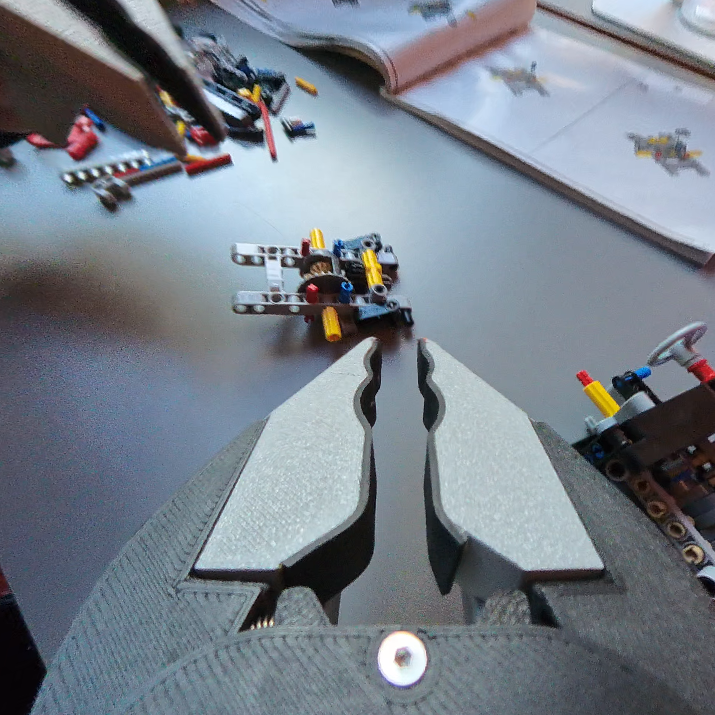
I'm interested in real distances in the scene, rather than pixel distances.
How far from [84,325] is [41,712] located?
208 mm

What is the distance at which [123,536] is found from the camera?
0.165m

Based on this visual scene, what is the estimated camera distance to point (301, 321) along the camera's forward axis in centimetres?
21.8

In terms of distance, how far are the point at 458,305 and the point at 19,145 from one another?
32.2 cm

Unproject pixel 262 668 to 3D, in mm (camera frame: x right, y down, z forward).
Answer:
(-11, 38, 48)

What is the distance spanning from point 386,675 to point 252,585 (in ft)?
0.082

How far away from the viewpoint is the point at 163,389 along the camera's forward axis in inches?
7.89

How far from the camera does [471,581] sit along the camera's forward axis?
68 millimetres

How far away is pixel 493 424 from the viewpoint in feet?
0.298

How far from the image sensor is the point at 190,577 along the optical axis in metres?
0.064

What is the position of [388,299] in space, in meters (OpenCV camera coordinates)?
(0.017, -0.028, 0.202)

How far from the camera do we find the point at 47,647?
14.5 cm

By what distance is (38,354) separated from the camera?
216 mm

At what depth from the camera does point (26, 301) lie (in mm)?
236

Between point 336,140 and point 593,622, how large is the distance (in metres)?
0.325

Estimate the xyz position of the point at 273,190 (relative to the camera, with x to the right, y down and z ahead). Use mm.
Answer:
(-52, -108, 279)

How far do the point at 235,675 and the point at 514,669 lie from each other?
0.110 ft
